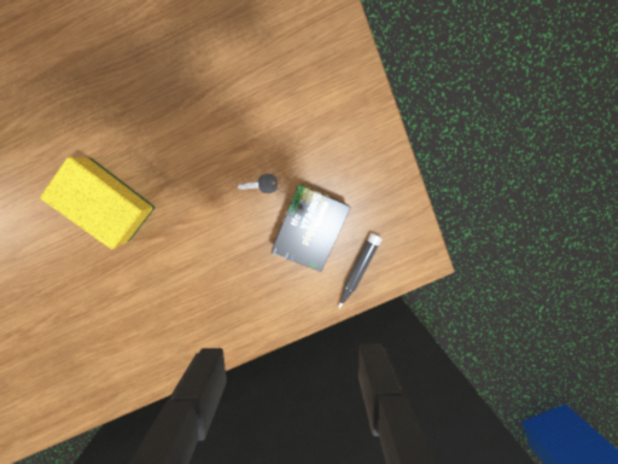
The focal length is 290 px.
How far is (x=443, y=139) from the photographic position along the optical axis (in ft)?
3.678

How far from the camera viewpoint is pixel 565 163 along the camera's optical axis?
1.166m

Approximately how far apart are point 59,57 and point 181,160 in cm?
16.9

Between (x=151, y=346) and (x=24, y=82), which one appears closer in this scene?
(x=24, y=82)

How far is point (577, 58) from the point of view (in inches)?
42.43

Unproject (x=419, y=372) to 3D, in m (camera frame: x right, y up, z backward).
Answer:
(0.277, -0.353, -0.715)

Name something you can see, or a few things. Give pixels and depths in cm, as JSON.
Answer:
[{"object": "box", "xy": [310, 227], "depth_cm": 34.4}, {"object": "sponge", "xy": [97, 201], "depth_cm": 32.6}, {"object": "marker", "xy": [360, 266], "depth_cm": 38.1}, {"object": "key", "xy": [263, 184], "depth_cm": 36.4}]

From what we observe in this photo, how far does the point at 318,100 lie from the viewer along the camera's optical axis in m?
0.348

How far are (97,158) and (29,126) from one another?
0.081m

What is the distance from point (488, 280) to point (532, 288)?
0.217m

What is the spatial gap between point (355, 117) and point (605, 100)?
1.392 m

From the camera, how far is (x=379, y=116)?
1.166 feet

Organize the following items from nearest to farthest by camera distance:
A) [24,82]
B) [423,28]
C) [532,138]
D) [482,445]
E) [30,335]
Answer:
[24,82] < [30,335] < [482,445] < [423,28] < [532,138]

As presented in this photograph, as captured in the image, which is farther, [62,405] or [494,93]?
[494,93]

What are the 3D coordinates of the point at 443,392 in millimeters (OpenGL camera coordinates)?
(303, -360, -641)

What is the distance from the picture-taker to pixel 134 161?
13.91 inches

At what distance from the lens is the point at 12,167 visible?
34.8 cm

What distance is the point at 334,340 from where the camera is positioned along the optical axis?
3.225ft
